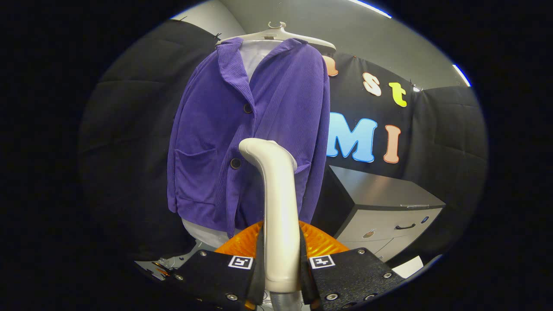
Checking the purple corduroy jacket at (250,129) against the white garment steamer at (278,207), the one with less depth is the white garment steamer.
Ranking the point at (220,219) and the point at (350,66) by depth, the farther comes out as the point at (350,66).
Measured from the camera, the point at (348,252) is 6.4 cm away.
The point at (334,128) is at a depth of 76.6 cm.
The point at (310,163) lies at roughly 28.6 cm from the camera.
The point at (260,134) is at a depth of 25.5 cm.
